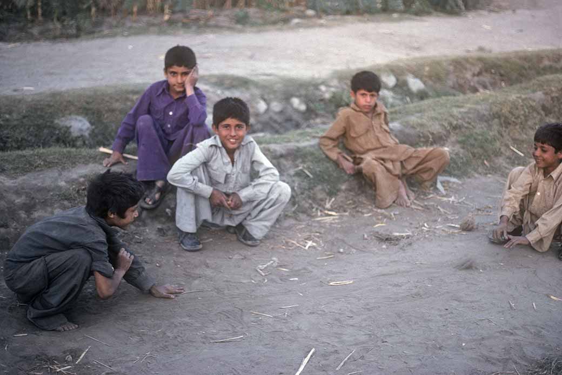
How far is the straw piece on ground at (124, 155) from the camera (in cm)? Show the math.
Edge pixels: (98, 148), (137, 159)
Physical size ≈ 37.0 cm
Size in pixels = √((137 − 98)² + (159 − 148)²) = 41 px
Focal length ≈ 570 px
Depth = focal length × physical size / size in pixels = 570 × 37.0 / 41 = 514.4 cm
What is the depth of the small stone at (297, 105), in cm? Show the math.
Edge pixels: (291, 98), (305, 111)
Physical size ≈ 24.3 cm
Size in pixels = √((305 − 291)² + (111 − 98)²) = 19 px
Depth = focal length × physical size / size in pixels = 570 × 24.3 / 19 = 729.0 cm
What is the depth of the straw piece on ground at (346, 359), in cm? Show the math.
Edge pixels: (354, 349), (336, 370)
Physical size ≈ 14.9 cm
Size in pixels = √((354 − 336)² + (370 − 349)²) = 28 px
Depth = focal length × physical size / size in pixels = 570 × 14.9 / 28 = 303.3 cm
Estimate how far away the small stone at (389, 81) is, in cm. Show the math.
Edge pixels: (380, 80), (396, 80)
Physical size ≈ 22.3 cm
Size in pixels = 396 − 380 = 16 px
Depth = focal length × physical size / size in pixels = 570 × 22.3 / 16 = 794.4 cm
